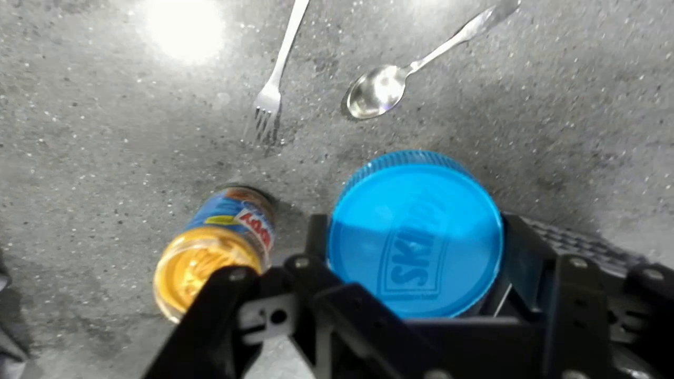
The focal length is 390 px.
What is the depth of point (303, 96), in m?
0.348
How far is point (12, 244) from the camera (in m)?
0.382
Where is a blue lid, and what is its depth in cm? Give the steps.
Position in the image: (416, 233)
Edge pixels: (347, 186), (493, 282)
Span in pixels = √((493 - 347)² + (282 - 186)²) = 175 px
Physical span ≈ 7.2 cm
Distance = focal length × physical span / span in pixels = 390 × 7.2 / 175 = 16.0 cm
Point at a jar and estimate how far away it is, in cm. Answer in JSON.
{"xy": [218, 237], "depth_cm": 26.3}
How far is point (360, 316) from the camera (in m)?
0.089
